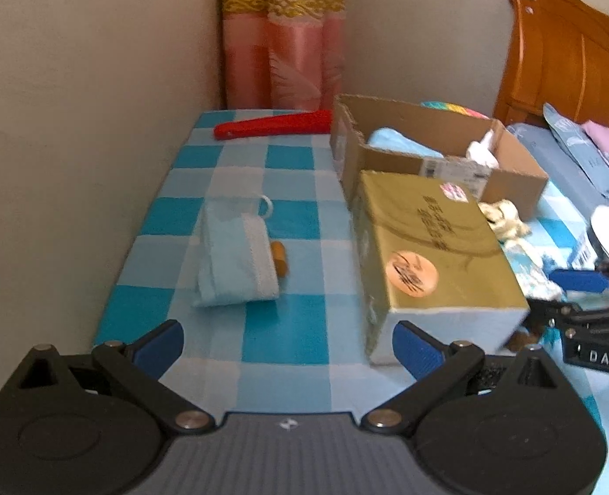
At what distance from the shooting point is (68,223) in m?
0.163

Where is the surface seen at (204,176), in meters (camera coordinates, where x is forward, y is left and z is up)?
(0.333, 0.107, 0.077)

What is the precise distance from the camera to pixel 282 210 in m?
0.298

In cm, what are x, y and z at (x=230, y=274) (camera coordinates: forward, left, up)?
(20.4, 4.7, -1.7)

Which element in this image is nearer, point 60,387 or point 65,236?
point 60,387

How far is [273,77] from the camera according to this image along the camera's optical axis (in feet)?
1.741

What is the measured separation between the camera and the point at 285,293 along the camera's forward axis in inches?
9.08

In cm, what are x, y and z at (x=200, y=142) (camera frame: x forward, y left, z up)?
(39.0, 13.2, 13.5)

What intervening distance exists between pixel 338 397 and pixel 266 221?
164 mm

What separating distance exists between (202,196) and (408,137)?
25.5 cm

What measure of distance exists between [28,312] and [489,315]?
0.823 feet

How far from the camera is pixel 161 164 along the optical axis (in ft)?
1.045

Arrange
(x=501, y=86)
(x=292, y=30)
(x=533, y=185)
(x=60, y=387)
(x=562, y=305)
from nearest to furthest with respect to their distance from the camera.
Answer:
(x=60, y=387), (x=562, y=305), (x=533, y=185), (x=292, y=30), (x=501, y=86)

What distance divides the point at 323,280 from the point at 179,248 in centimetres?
12.0

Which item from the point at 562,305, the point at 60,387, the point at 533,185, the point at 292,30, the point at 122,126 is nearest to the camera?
the point at 60,387

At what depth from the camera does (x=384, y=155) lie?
0.829 ft

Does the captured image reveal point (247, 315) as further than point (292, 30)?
No

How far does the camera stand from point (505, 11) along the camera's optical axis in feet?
2.592

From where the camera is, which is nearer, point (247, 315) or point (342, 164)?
point (247, 315)

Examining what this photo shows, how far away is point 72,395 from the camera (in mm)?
58

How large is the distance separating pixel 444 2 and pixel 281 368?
122.3 centimetres

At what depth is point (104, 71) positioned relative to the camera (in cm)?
17.9

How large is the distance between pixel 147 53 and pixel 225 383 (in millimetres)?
291
